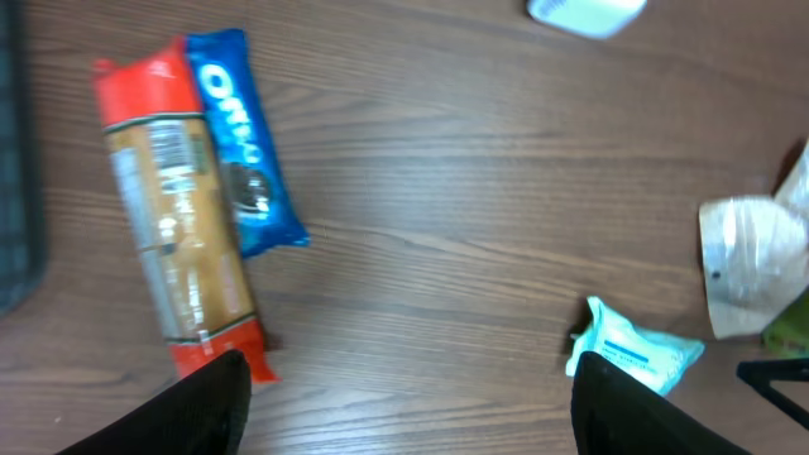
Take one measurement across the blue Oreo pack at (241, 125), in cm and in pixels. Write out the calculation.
Real size ≈ 18.5 cm
Opposite edges: (216, 32), (275, 245)
Size in pixels = √((275 - 216)² + (245 - 32)²) = 221 px
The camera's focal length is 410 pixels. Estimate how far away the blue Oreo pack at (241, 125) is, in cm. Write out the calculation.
Depth = focal length × real size / size in pixels = 410 × 18.5 / 221 = 34.3 cm
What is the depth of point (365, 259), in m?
0.40
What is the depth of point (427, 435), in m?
0.42
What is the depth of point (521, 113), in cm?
40.9
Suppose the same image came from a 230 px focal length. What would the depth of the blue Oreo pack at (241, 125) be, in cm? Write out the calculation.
Depth = focal length × real size / size in pixels = 230 × 18.5 / 221 = 19.3 cm
